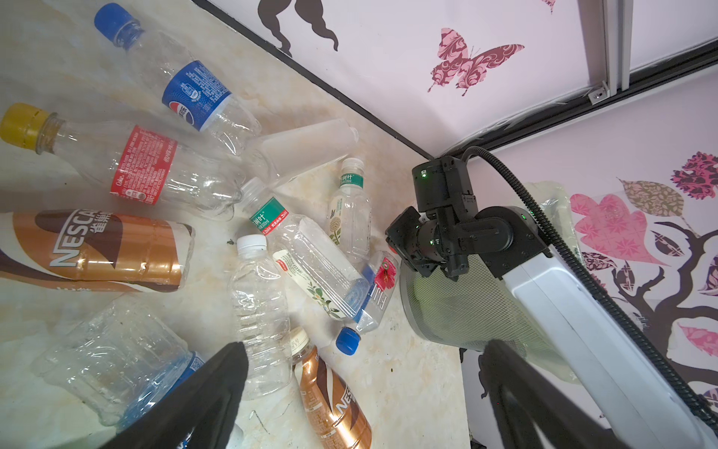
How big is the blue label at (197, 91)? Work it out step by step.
True size ≈ 5.3 cm
Edge pixels: (179, 114), (212, 73)
Size in the image = √((212 − 179)² + (114 − 73)²) = 53 px
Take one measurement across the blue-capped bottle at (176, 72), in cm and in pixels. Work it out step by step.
True size ≈ 5.3 cm
Edge pixels: (156, 95), (193, 56)
Size in the image = √((193 − 156)² + (95 − 56)²) = 54 px
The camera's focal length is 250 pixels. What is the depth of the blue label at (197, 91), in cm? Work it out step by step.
Distance = focal length × true size / size in the image = 250 × 5.3 / 53 = 25.0 cm
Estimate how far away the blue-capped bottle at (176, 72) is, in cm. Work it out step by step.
Distance = focal length × true size / size in the image = 250 × 5.3 / 54 = 24.5 cm
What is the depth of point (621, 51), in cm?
44.4
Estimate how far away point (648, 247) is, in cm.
49.2
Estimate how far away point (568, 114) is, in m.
0.604
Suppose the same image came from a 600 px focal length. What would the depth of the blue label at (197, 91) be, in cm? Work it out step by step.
Distance = focal length × true size / size in the image = 600 × 5.3 / 53 = 60.0 cm
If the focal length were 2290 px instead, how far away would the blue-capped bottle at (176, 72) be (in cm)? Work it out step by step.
Distance = focal length × true size / size in the image = 2290 × 5.3 / 54 = 224.8 cm
